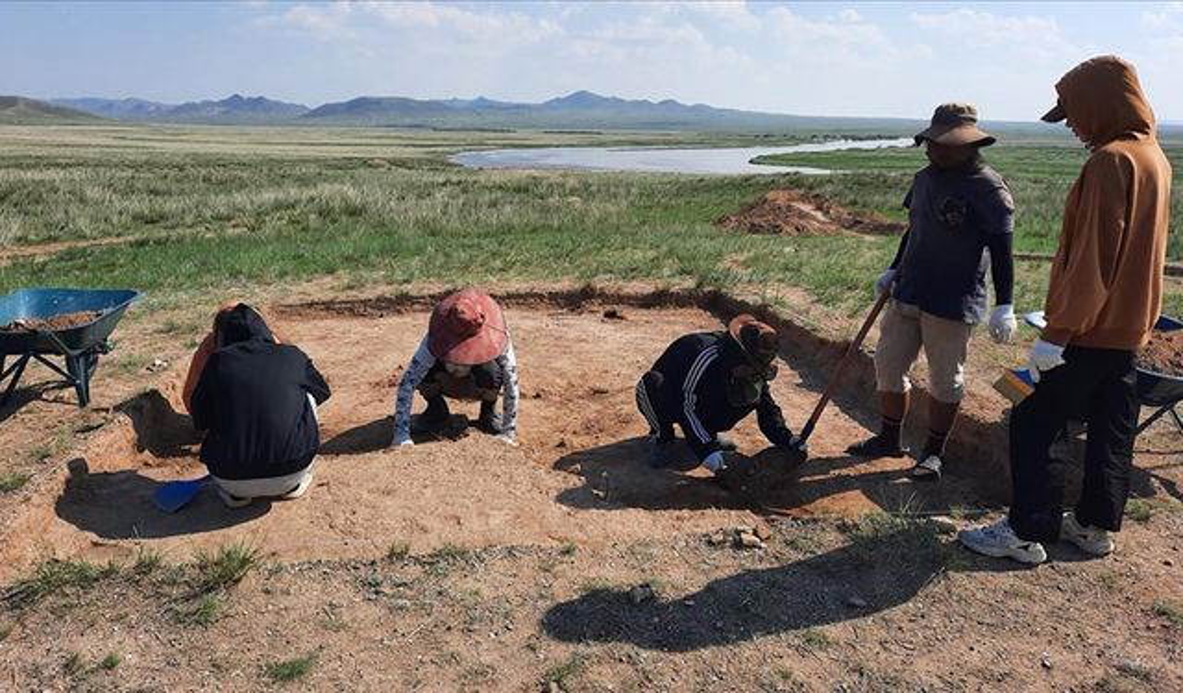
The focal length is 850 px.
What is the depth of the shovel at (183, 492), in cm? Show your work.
Edge pixels: (153, 493), (205, 486)
Actual size ≈ 29.6 cm
Apparent size = √((205 - 153)² + (493 - 486)²) = 52 px
Depth = focal length × actual size / apparent size = 850 × 29.6 / 52 = 483.8 cm
